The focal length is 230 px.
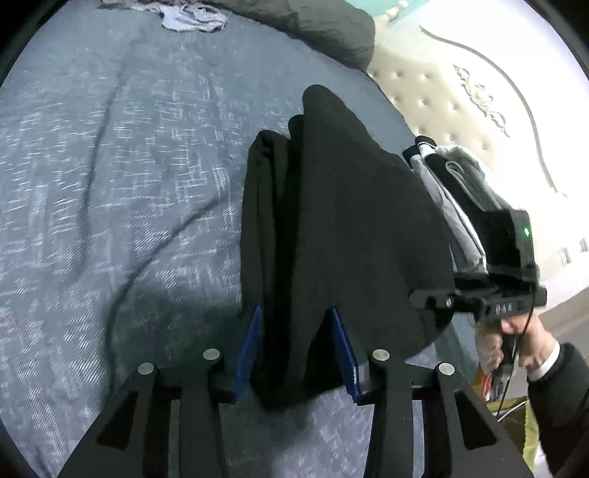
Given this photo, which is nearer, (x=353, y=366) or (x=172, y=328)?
(x=353, y=366)

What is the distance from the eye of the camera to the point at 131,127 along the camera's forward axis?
126 mm

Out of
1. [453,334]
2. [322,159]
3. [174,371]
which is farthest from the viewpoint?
[453,334]

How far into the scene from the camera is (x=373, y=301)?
6.08 inches

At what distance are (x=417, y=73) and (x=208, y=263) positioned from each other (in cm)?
109.2

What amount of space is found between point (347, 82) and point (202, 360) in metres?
0.844

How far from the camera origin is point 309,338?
11.7 cm

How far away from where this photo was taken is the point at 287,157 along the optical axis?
0.620ft

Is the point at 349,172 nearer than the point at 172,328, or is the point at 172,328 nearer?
the point at 172,328

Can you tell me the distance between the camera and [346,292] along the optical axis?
140 mm

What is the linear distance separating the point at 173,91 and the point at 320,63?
619 mm

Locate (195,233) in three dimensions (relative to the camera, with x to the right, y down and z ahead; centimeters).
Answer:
(-6.8, -1.3, 14.4)

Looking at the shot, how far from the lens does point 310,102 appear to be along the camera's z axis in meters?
0.162

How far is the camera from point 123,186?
0.115 meters

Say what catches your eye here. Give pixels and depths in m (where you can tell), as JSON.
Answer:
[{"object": "blue-grey bed", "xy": [110, 183], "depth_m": 0.108}, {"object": "folded black fleece garment", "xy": [350, 228], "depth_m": 0.153}, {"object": "tufted headboard", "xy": [459, 110], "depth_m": 0.585}, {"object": "crumpled grey garment", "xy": [191, 18]}, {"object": "dark duvet", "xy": [313, 26]}]

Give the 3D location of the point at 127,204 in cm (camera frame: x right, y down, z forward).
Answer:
(-10.8, -3.1, 11.5)

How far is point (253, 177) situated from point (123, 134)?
11.9cm

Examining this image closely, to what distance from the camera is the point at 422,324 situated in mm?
184
